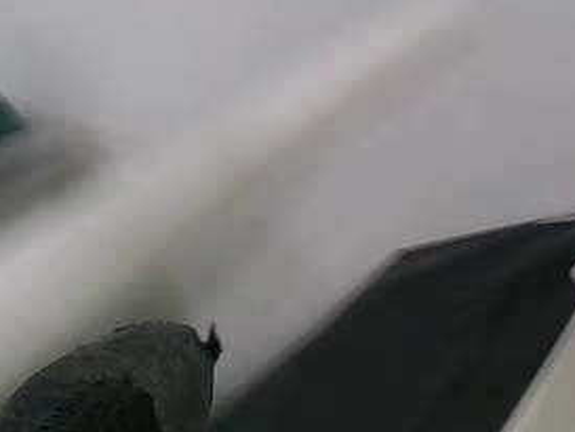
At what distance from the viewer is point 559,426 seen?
312 mm

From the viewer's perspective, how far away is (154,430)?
0.082 metres

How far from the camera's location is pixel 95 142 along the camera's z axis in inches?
35.89

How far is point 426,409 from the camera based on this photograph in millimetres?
455

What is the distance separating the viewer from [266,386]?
587 millimetres

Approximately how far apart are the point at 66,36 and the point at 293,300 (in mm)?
345

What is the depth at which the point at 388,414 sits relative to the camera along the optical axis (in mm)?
471

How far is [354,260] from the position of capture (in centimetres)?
79.0

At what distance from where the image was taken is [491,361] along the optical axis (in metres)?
0.479

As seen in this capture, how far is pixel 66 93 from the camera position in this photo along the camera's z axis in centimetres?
91.1

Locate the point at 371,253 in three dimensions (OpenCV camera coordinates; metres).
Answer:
(0.078, 0.035, 0.776)

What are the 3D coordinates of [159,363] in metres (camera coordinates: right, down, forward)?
(-0.012, 0.014, 0.085)

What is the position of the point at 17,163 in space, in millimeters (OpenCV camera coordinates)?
(-253, -49, 857)
